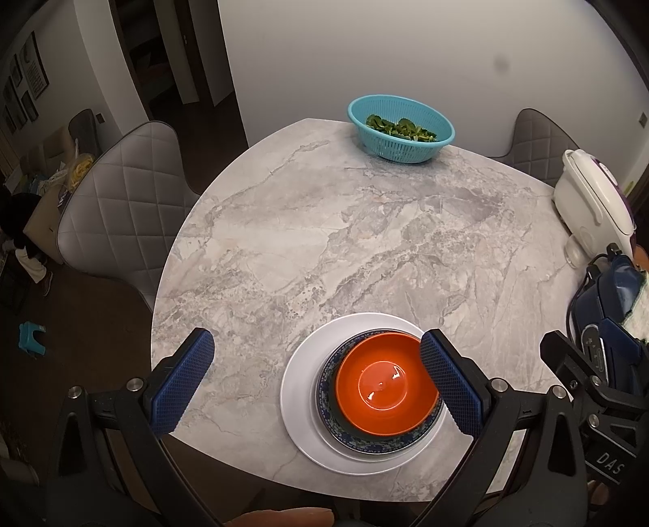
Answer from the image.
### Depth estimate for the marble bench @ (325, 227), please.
The distance from the camera to the marble bench @ (325, 227) is 43.6 cm.

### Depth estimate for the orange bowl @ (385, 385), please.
The distance from the camera to the orange bowl @ (385, 385) is 25.9 cm.

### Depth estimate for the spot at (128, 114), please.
The distance from the camera to the spot at (128, 114) is 122.6 cm.

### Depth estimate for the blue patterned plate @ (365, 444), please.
The distance from the camera to the blue patterned plate @ (365, 444) is 22.5 cm.

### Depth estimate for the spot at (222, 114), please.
The distance from the camera to the spot at (222, 114) is 224.0 cm.

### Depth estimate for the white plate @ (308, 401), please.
The distance from the camera to the white plate @ (308, 401) is 28.4 cm.

